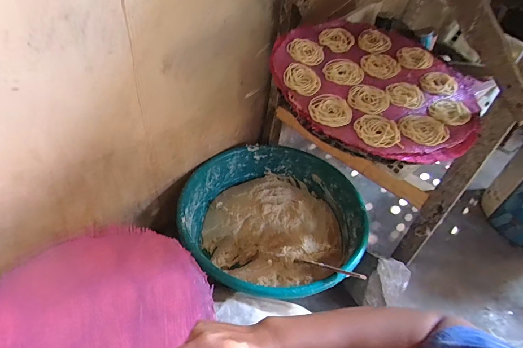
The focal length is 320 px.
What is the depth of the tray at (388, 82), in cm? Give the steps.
Endpoints: (270, 60), (480, 124)
Real size ≈ 38.6 cm
Size in the image = √((480 - 270)² + (124 - 60)²) = 220 px
Distance = focal length × real size / size in the image = 320 × 38.6 / 220 = 56.1 cm
